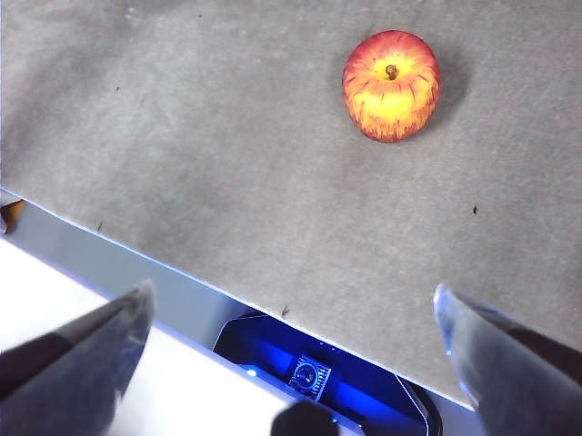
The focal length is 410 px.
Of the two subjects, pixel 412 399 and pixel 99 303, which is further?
pixel 412 399

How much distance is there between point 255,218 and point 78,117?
26.9cm

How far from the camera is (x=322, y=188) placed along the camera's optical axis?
346mm

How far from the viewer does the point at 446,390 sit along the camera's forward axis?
0.28m

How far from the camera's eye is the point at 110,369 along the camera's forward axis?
0.341 feet

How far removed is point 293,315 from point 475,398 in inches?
8.74

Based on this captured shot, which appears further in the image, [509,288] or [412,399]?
[412,399]

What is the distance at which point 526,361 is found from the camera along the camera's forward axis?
0.298ft

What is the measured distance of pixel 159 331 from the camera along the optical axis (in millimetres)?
363

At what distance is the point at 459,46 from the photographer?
13.25 inches

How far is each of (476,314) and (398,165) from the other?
0.755 feet

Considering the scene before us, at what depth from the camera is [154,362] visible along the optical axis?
1.168ft

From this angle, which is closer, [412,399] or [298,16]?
[298,16]

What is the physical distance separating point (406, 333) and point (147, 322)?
0.22 metres

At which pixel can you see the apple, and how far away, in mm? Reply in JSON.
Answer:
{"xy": [390, 87], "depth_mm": 276}

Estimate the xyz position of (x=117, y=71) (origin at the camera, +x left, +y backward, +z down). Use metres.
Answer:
(0.207, -0.472, -0.167)

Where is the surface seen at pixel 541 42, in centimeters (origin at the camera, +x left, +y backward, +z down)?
(-18.6, -31.4, -13.4)

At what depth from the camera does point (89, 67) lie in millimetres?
491
